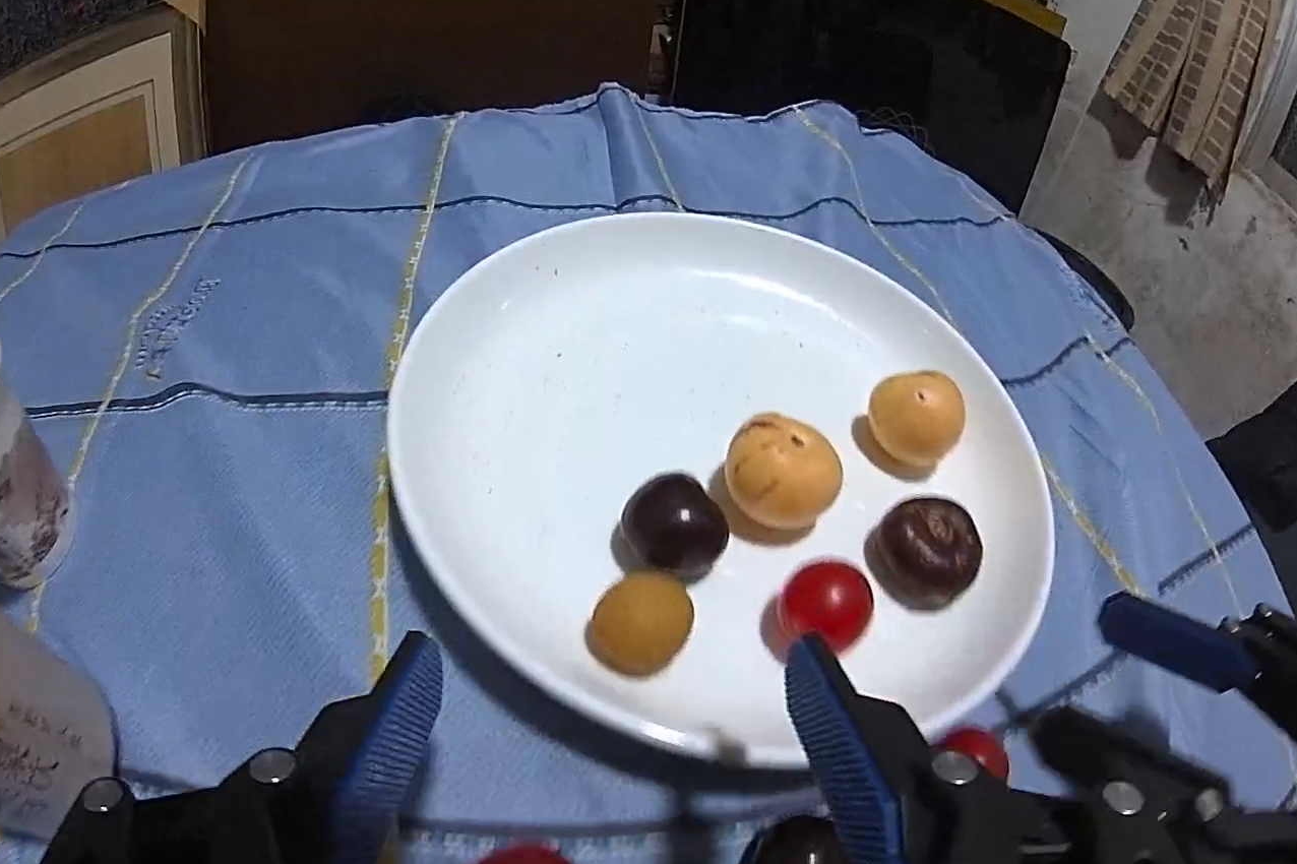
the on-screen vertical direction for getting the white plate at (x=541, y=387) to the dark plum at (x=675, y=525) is down
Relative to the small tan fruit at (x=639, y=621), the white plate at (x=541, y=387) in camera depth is farther.
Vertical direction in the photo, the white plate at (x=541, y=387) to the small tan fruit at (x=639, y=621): down.
